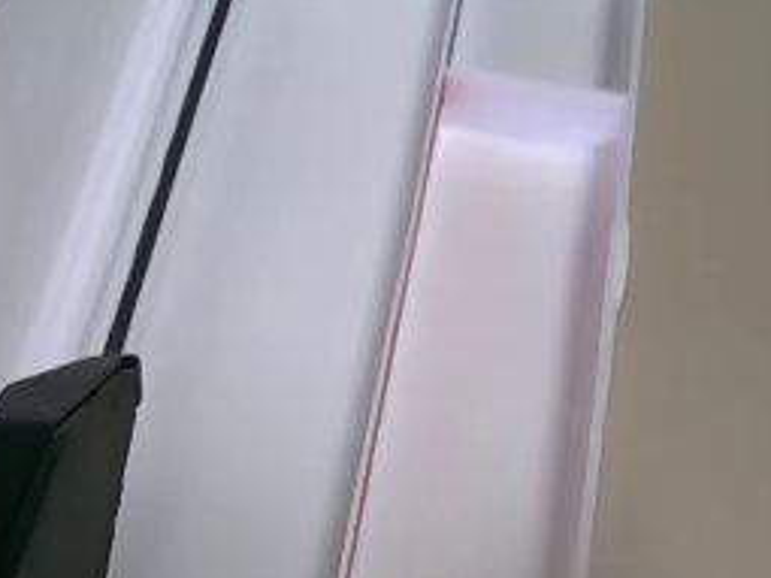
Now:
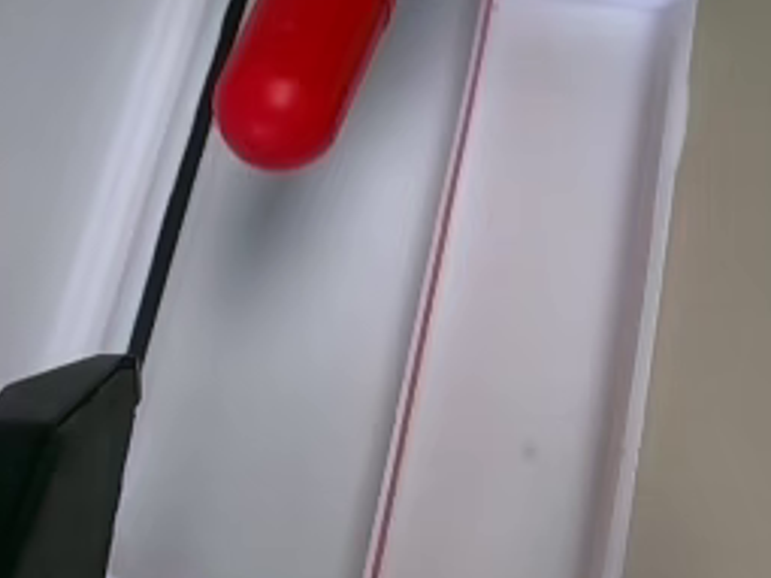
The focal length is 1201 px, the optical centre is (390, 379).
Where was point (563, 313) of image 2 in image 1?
[508, 451]
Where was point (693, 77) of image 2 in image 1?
[631, 217]
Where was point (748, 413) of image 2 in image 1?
[693, 553]
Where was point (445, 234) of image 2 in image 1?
[389, 370]
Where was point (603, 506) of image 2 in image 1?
out of view
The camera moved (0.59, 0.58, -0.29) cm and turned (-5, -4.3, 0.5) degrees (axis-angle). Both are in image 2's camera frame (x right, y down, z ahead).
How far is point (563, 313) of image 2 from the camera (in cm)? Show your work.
Match in image 1: (508, 451)
Lens distortion: small
Corrected for the turn = (508, 451) rotated by (5, 4.3, -0.5) degrees = (600, 345)
Disparity in x = 600 - 563 = 37 px
Pixels from centre = 600 - 390 = 210 px
Depth = (focal length · move right - pixels from centre · move ahead) / disparity = (1201 · 0.59 - 210 · (-0.29)) / 37 = (708.59 - (-60.9)) / 37 = 769.49 / 37 = 20.8 cm
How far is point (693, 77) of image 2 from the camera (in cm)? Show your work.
Match in image 1: (631, 217)
Lens distortion: small
Corrected for the turn = (631, 217) rotated by (5, 4.3, -0.5) degrees = (729, 102)
Disparity in x = 729 - 693 = 36 px
Pixels from centre = 729 - 390 = 339 px
Depth = (focal length · move right - pixels from centre · move ahead) / disparity = (1201 · 0.59 - 339 · (-0.29)) / 36 = (708.59 - (-98.31)) / 36 = 806.9 / 36 = 22.4 cm
